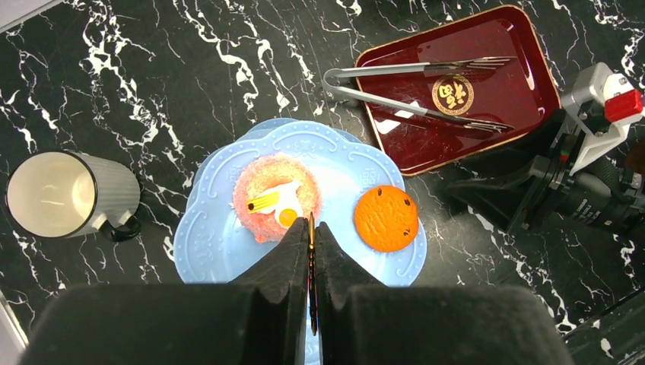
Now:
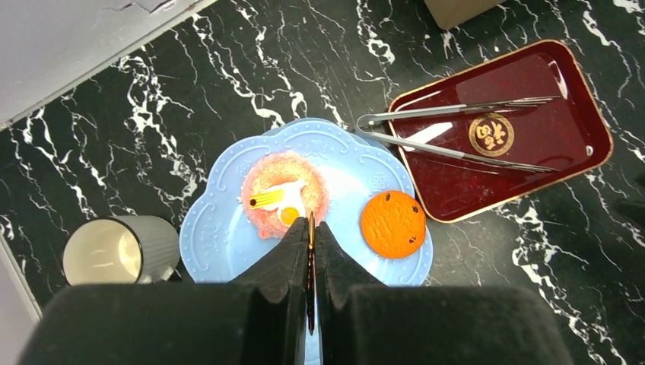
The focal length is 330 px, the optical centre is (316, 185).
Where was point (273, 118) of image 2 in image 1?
[238, 64]
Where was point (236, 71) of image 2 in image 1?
[200, 15]
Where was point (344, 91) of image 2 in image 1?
[310, 41]
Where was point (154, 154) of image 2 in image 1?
[112, 98]
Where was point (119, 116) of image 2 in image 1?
[74, 57]
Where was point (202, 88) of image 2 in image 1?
[165, 31]
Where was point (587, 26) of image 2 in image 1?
out of view
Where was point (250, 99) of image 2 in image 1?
[215, 44]
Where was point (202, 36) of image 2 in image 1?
out of view
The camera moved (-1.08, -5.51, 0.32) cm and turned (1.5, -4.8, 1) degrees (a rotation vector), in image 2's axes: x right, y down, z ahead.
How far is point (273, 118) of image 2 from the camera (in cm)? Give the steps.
Same point in image 1: (238, 64)
Lens distortion: small
Without the rotation = (238, 64) rotated by (-1.5, 4.8, -1) degrees = (265, 77)
Shift in y = 77 − 118 = -41 px
Pixels from centre = 77 − 185 = -108 px
Depth = (focal length × move down − pixels from centre × move ahead) / shift = (330 × (-5.51) − (-108) × 0.32) / (-41) = (-1818.3 − (-34.56)) / (-41) = -1783.74 / (-41) = 43.5 cm
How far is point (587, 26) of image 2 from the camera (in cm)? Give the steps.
Same point in image 1: out of view, so can't triangulate
Estimated depth ≈ 41.8 cm
